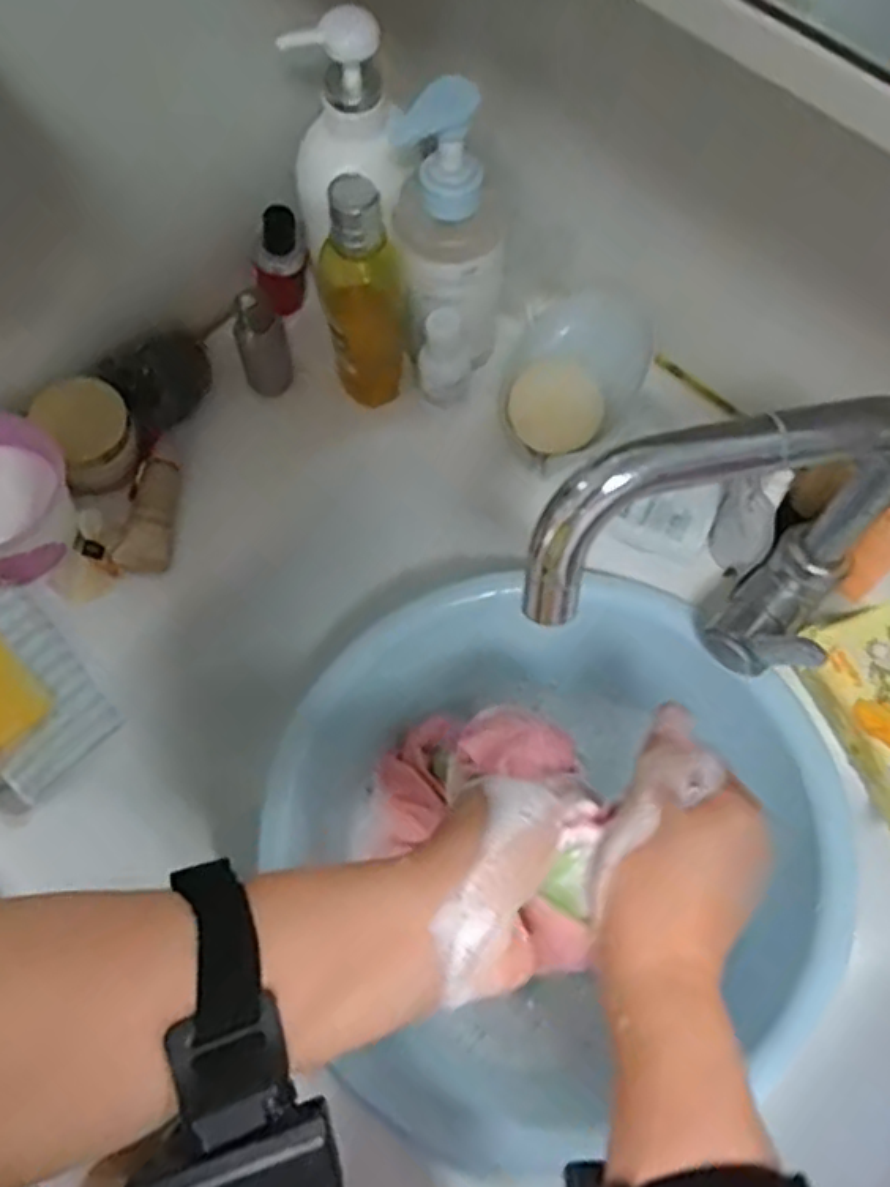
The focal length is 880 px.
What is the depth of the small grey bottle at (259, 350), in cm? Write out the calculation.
Edge pixels: (248, 289), (277, 396)
Actual span ≈ 7.1 cm
Apparent span = √((277 − 248)² + (396 − 289)²) = 111 px
Distance from the camera = focal length × actual span ÷ apparent span = 880 × 7.1 ÷ 111 = 56.3 cm
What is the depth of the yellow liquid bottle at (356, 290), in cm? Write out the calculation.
Edge pixels: (338, 176), (388, 403)
Actual span ≈ 14.1 cm
Apparent span = √((388 − 338)² + (403 − 176)²) = 232 px
Distance from the camera = focal length × actual span ÷ apparent span = 880 × 14.1 ÷ 232 = 53.5 cm
